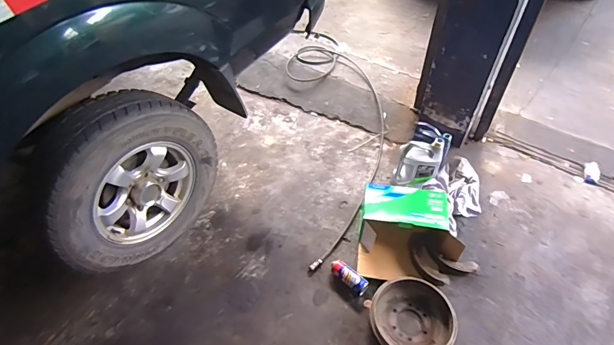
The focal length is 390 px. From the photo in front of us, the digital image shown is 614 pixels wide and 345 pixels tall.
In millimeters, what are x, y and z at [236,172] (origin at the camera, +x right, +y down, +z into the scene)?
(-392, -2, 2164)

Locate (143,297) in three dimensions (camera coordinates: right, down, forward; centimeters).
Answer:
(-71.6, 54.7, 169.9)

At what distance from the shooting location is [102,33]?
106.9cm

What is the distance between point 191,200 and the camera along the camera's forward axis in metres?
1.66

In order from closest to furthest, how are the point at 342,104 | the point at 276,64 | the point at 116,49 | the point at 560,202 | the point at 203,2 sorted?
the point at 116,49 → the point at 203,2 → the point at 560,202 → the point at 342,104 → the point at 276,64

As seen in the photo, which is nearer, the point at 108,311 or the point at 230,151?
the point at 108,311

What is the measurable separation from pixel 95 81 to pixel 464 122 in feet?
5.85

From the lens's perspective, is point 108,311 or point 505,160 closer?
point 108,311

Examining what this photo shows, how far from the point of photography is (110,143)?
3.973 ft

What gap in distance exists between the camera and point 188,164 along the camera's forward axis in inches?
61.48

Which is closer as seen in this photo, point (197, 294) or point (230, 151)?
point (197, 294)

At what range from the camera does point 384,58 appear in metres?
2.77

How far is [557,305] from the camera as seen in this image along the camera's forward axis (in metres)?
1.67

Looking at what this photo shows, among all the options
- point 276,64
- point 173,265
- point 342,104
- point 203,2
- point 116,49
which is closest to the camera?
point 116,49

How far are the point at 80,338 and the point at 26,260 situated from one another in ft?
1.33

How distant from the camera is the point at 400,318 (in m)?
1.61

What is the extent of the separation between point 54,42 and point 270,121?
1.53 m

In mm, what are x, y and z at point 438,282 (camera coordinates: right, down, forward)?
(580, 483, 1714)

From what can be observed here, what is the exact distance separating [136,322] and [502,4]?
6.688 feet

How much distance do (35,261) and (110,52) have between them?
106.0 centimetres

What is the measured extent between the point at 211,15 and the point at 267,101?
88.6cm

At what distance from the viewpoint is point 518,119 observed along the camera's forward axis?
7.759 ft

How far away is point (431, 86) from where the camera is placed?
2.12 metres
